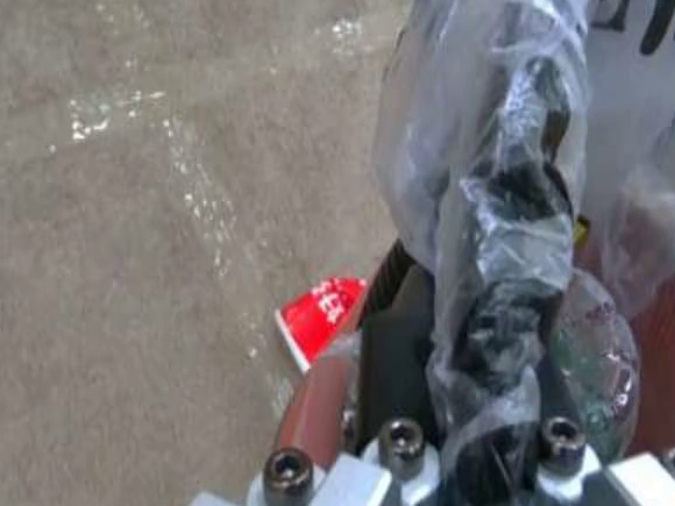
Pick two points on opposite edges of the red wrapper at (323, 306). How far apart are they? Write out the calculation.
Actual size ≈ 8.7 cm
Edge pixels: (286, 346), (351, 277)
Size in the image = √((351 - 286)² + (346 - 277)²) = 95 px
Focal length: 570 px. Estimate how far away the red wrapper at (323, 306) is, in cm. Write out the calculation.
Depth = focal length × actual size / size in the image = 570 × 8.7 / 95 = 52.2 cm
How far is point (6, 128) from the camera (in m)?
0.510
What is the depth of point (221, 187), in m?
0.574
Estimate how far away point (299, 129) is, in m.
0.636
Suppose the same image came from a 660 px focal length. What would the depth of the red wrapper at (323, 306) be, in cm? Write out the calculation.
Depth = focal length × actual size / size in the image = 660 × 8.7 / 95 = 60.4 cm
